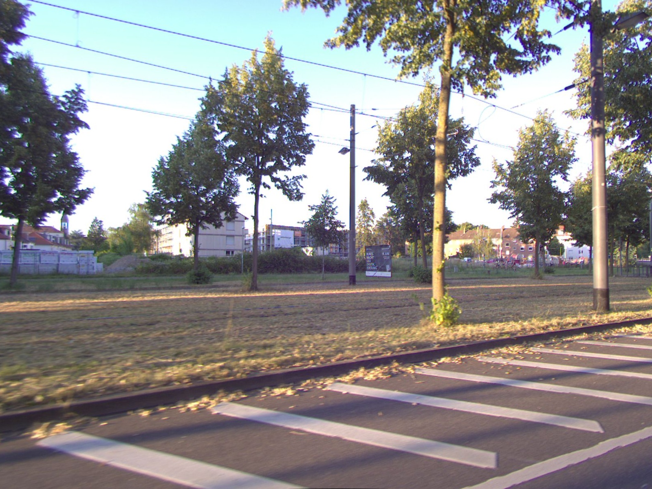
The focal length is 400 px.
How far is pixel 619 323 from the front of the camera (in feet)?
26.7

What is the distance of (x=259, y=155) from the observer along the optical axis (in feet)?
62.9

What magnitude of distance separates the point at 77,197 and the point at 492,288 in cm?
2371

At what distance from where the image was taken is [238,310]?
9.54 m

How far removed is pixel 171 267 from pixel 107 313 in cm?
2932

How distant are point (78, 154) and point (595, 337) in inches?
1076

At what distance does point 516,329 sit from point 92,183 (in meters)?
26.3

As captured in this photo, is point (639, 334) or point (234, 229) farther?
point (234, 229)

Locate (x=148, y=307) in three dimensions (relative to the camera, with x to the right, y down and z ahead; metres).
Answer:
(-4.38, 1.49, 10.08)

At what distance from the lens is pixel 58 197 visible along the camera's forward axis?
23.8 meters

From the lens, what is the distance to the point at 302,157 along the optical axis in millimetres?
16948

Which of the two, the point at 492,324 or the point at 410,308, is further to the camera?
the point at 410,308

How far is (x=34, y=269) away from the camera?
32.7 metres

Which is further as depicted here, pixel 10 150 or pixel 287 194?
pixel 10 150

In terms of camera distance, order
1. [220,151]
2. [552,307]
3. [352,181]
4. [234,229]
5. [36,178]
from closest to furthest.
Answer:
[552,307] → [220,151] → [352,181] → [36,178] → [234,229]

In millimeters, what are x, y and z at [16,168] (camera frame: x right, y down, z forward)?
(-17490, -4164, 23429)

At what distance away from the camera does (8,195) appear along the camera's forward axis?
76.8ft

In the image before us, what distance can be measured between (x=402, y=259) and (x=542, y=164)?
107ft

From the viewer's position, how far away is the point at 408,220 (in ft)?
124

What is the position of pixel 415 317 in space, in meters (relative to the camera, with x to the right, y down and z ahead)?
(1.86, 1.45, 8.23)

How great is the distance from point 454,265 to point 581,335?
41.1 metres

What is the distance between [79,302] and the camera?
1122cm

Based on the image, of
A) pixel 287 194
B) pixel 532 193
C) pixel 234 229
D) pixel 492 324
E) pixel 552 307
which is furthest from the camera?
pixel 234 229
